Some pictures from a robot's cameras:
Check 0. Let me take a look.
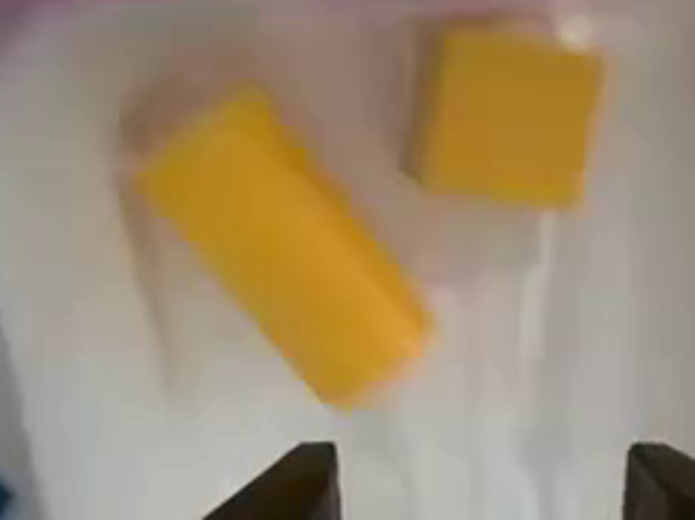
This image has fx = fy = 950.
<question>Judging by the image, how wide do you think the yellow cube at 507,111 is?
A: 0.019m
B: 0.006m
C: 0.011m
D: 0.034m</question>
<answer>D: 0.034m</answer>
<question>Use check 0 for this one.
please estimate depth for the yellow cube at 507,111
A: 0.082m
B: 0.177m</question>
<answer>B: 0.177m</answer>
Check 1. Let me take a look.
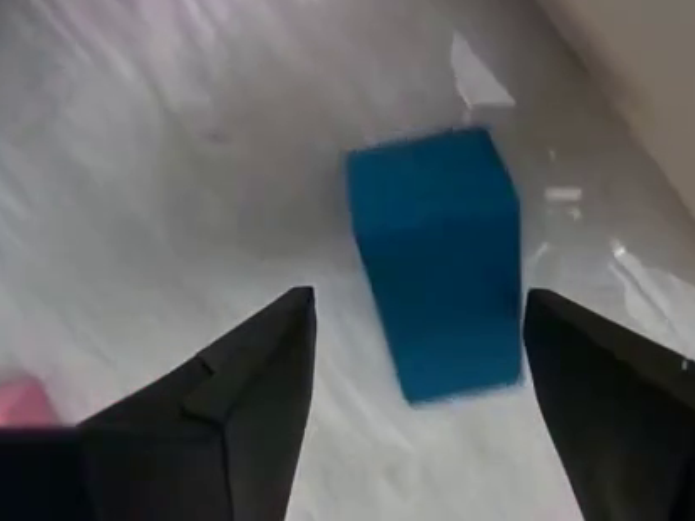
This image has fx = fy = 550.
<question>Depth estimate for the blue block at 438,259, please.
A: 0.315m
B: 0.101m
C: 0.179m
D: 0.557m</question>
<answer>B: 0.101m</answer>
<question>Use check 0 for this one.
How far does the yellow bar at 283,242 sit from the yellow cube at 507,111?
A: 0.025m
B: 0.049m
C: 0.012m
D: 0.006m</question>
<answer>B: 0.049m</answer>
